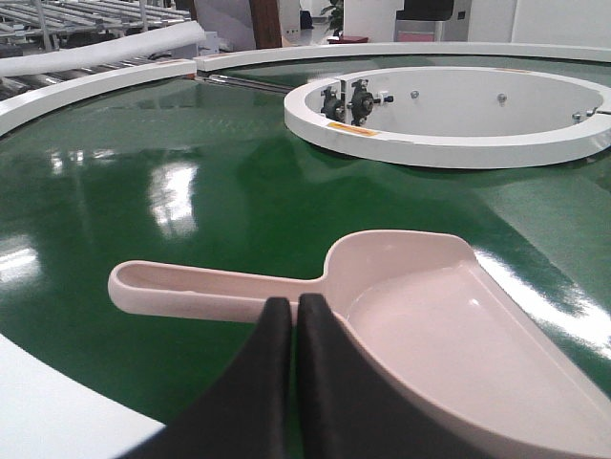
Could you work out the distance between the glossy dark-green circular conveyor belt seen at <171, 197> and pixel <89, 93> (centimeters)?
66.6 cm

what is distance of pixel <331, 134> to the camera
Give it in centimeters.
69.7 cm

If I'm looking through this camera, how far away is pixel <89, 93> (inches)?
43.6 in

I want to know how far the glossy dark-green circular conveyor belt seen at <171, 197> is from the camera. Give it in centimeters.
58.2 cm

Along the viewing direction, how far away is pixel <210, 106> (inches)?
39.9 in

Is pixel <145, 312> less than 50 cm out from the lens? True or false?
true

